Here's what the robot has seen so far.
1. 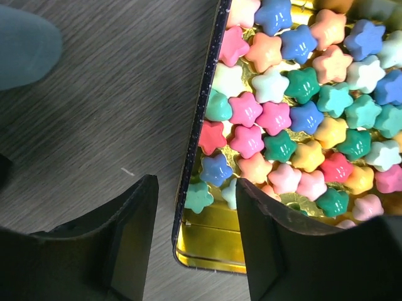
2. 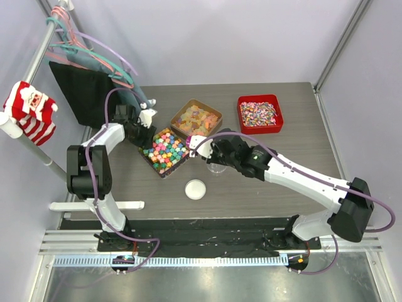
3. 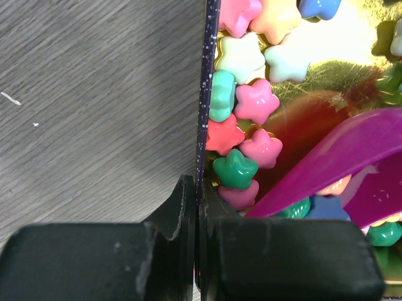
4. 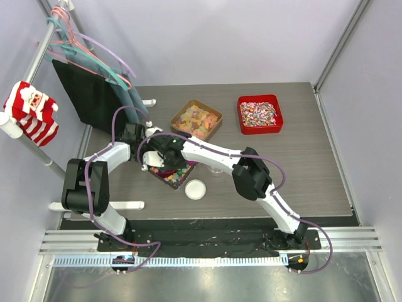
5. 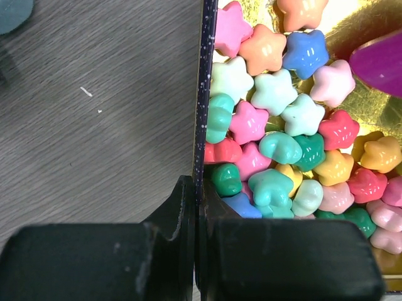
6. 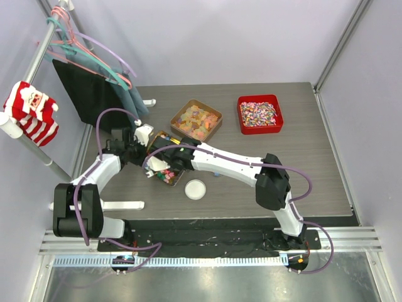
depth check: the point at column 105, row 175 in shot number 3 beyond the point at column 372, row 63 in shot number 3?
Yes
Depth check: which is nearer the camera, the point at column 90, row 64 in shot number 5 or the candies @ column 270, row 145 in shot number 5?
The candies @ column 270, row 145 in shot number 5
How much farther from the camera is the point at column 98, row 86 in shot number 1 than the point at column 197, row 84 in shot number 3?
3.0cm
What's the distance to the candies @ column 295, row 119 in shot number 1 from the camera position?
~16.8cm
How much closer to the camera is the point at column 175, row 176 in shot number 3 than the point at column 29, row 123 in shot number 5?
3.7cm
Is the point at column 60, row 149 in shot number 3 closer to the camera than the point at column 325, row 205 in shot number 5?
Yes
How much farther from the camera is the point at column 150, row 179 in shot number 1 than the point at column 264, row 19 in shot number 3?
2.8cm
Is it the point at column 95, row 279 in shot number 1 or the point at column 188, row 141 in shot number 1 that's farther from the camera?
The point at column 188, row 141 in shot number 1
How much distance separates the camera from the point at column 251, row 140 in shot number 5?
~15.2cm
